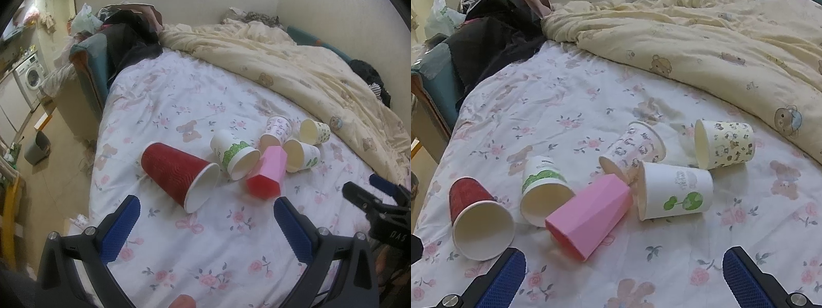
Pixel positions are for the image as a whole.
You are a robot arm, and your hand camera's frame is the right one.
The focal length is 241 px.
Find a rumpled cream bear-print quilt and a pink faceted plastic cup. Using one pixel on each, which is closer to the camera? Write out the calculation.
Rumpled cream bear-print quilt: pixel (790, 58), depth ≈ 40.2 cm
Pink faceted plastic cup: pixel (591, 219), depth ≈ 24.9 cm
Compare the depths: 24.9 < 40.2
Answer: pink faceted plastic cup
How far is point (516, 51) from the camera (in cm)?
79.9
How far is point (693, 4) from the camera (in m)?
0.80
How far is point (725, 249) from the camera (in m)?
0.25
